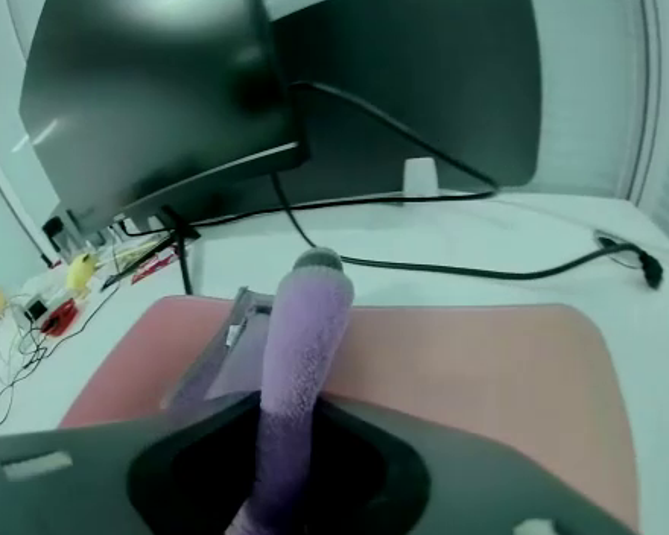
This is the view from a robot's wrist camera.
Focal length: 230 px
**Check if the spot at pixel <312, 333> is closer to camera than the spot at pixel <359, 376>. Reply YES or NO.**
YES

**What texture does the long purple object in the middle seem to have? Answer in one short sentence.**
It looks soft and fuzzy, like towelling or plush.

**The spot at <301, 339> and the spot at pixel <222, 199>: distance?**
About 40.8 centimeters

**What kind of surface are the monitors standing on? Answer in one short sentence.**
They are standing on a white desk or tabletop.

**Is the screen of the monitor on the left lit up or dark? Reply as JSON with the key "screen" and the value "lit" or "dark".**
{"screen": "dark"}

